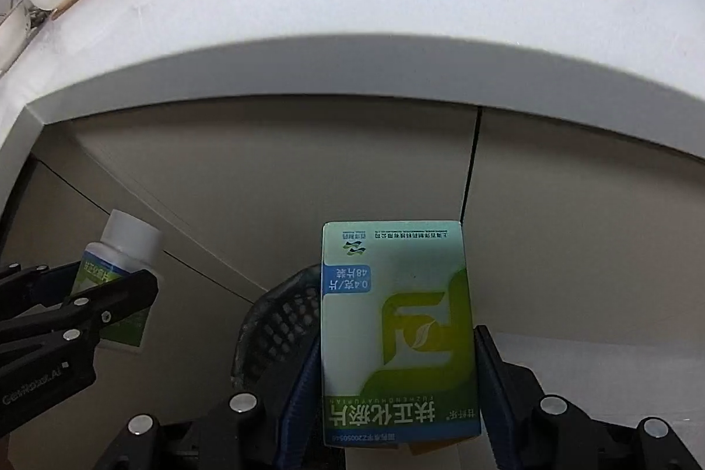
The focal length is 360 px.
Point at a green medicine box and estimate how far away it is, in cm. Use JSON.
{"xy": [395, 315], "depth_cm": 10.7}
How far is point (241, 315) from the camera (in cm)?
74.2
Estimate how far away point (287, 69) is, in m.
0.15
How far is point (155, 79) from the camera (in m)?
0.16
